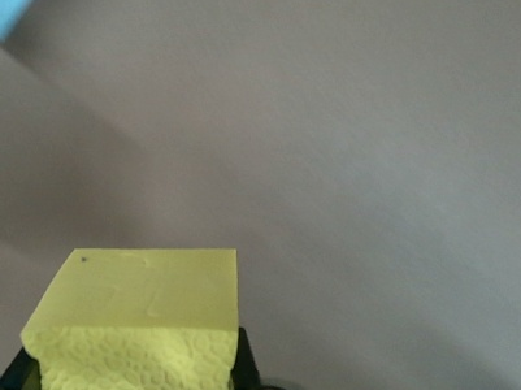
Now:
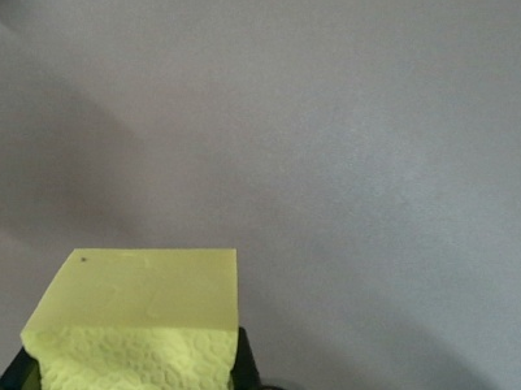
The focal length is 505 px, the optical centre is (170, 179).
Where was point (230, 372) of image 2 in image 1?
on the gripper
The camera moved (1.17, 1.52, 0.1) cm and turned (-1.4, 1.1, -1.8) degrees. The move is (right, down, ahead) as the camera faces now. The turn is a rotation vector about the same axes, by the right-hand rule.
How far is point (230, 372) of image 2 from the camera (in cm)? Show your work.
Same point in image 1: it moves with the camera, so can't triangulate
Estimated depth ≈ 13.1 cm
